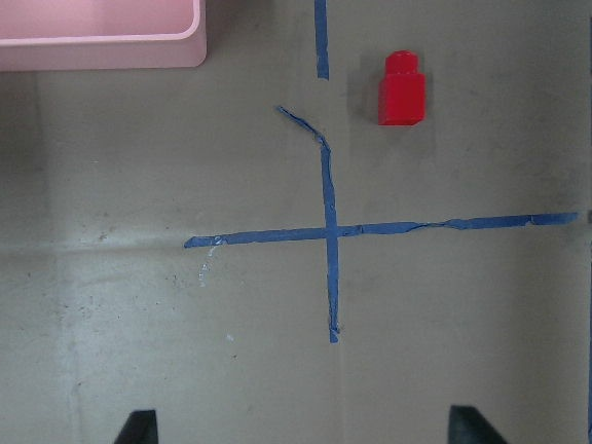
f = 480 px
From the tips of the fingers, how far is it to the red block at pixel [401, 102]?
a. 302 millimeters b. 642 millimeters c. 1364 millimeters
a
